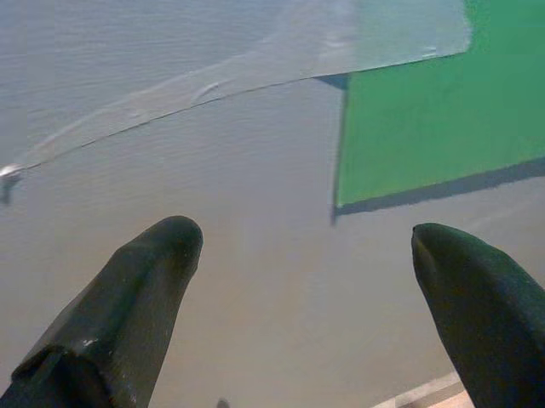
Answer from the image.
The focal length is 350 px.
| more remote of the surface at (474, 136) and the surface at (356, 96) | The surface at (474, 136) |
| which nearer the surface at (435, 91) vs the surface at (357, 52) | The surface at (357, 52) |
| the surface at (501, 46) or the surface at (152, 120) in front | The surface at (152, 120) |
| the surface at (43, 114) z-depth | 18.5 centimetres |
